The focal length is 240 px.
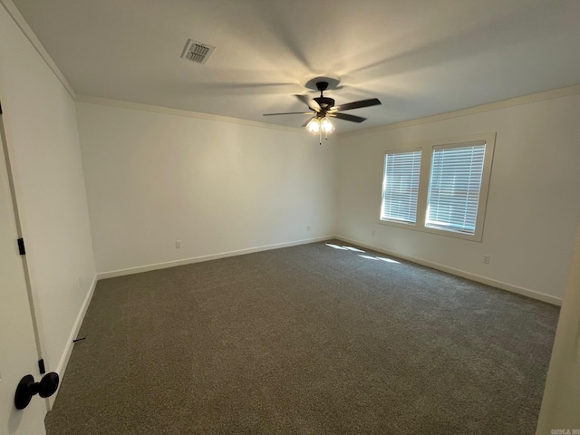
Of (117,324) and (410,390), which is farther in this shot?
(117,324)

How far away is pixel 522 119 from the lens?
307 cm

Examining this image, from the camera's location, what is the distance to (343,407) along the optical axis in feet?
5.25

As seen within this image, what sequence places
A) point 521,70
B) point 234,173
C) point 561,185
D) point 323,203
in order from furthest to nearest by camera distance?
1. point 323,203
2. point 234,173
3. point 561,185
4. point 521,70

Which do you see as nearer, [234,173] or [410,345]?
[410,345]

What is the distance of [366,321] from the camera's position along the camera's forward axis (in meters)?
2.57

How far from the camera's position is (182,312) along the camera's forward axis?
2.72m

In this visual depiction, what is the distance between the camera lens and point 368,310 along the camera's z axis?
2.78 m

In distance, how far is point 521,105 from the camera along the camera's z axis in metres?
3.05

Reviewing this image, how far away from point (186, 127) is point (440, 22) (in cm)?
357

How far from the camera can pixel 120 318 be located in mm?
2598

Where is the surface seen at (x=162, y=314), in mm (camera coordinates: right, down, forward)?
(-1439, 1091, 2686)

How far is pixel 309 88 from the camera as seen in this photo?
9.32ft

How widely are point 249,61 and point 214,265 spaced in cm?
317

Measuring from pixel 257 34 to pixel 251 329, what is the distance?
2.62 meters

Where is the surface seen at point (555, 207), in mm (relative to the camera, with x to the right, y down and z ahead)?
(3228, -127, 2895)

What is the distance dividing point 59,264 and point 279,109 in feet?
10.7

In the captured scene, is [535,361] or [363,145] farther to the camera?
[363,145]

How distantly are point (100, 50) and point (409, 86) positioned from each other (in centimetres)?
312

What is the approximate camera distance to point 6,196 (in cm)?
76

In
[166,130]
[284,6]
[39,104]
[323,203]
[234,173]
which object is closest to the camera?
[284,6]

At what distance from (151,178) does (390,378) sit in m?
3.98

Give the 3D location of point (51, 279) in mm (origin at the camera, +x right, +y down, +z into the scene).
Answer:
(-1840, 478, 1831)
